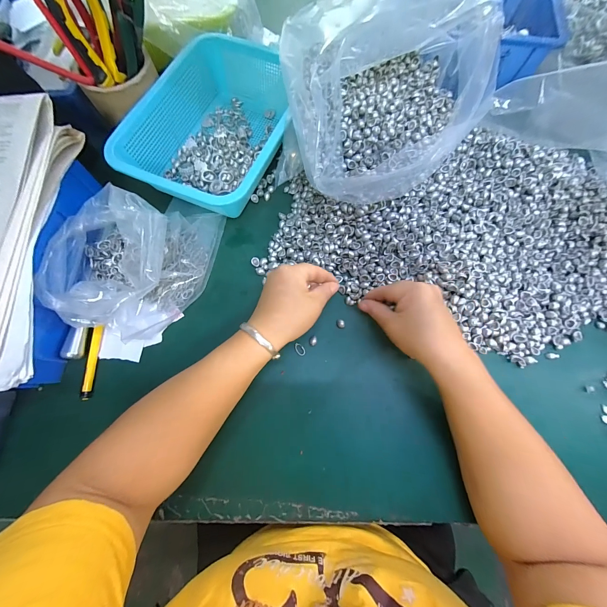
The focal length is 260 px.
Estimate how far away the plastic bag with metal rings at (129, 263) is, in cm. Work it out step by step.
Endpoints: (49, 241), (204, 288)
True span ≈ 19.6 cm
Apparent span = √((204 - 49)² + (288 - 241)²) = 162 px
Depth = focal length × true span / apparent span = 260 × 19.6 / 162 = 31.5 cm
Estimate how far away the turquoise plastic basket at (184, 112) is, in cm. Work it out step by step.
Endpoints: (246, 40), (169, 195)
True span ≈ 25.0 cm
Apparent span = √((246 - 169)² + (195 - 40)²) = 173 px
Depth = focal length × true span / apparent span = 260 × 25.0 / 173 = 37.6 cm
